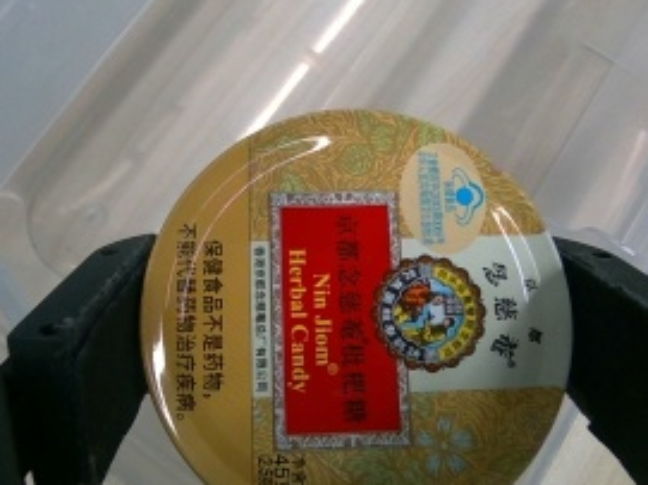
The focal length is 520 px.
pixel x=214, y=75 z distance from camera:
22.5 centimetres
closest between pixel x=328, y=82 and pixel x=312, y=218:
pixel x=312, y=218
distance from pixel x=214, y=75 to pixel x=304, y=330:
17.7 centimetres
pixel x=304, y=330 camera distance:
7.9 centimetres
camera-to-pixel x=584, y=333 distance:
8.6 centimetres
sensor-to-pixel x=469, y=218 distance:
8.3 centimetres
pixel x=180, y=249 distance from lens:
8.0 centimetres
